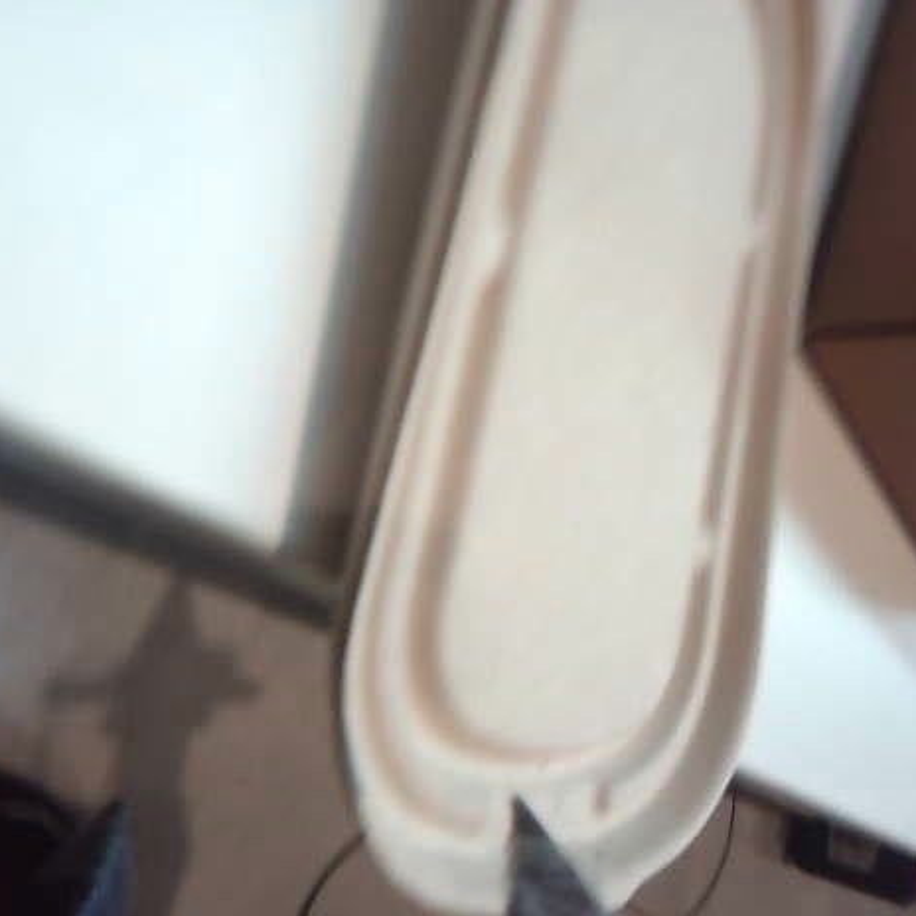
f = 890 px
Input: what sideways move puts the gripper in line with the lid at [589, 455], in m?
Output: 0.042 m to the right or so.
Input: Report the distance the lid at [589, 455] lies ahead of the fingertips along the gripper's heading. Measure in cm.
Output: Around 8.3 cm to go.
